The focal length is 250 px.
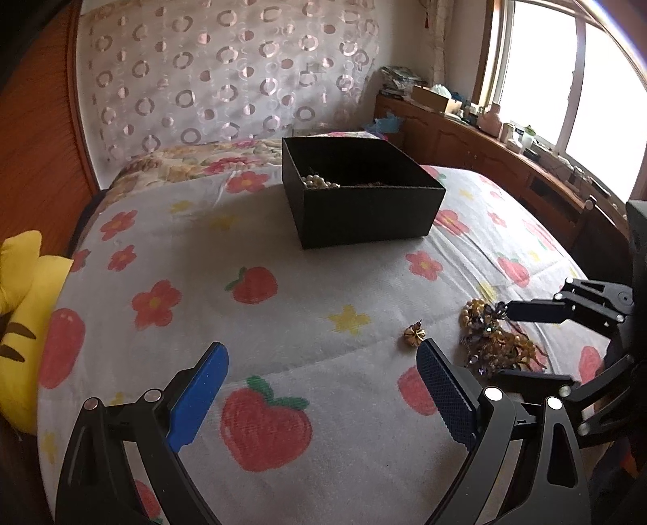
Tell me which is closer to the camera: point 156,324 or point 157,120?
point 156,324

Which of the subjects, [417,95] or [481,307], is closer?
[481,307]

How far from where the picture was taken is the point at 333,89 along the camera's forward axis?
1.586 metres

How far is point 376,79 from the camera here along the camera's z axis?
161.6 centimetres

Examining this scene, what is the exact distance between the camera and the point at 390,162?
260mm

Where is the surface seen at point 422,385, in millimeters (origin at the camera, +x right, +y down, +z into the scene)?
(60, 67, 131)

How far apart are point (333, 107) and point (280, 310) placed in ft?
6.856

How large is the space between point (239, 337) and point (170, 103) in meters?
1.963

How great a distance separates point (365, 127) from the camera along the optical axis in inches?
65.79

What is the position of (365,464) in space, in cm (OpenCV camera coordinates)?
(2.2, 9.8, 9.9)

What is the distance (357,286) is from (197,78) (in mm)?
1937

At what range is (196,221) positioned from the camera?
0.717 feet

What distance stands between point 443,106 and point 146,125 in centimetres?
212.6

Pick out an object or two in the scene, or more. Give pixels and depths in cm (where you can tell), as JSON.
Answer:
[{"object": "black open box", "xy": [359, 201], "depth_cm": 17.7}, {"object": "wooden counter", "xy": [505, 161], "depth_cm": 98.0}, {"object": "yellow plush toy", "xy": [20, 306]}, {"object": "patterned curtain", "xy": [227, 72], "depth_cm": 123.4}, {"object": "small gold earring", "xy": [414, 334], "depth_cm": 15.1}]

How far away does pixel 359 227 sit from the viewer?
0.646 feet

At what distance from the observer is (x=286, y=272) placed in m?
0.183

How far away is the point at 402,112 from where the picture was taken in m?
1.575

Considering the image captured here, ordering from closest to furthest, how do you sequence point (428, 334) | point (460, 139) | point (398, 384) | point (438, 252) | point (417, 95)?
point (398, 384)
point (428, 334)
point (438, 252)
point (460, 139)
point (417, 95)
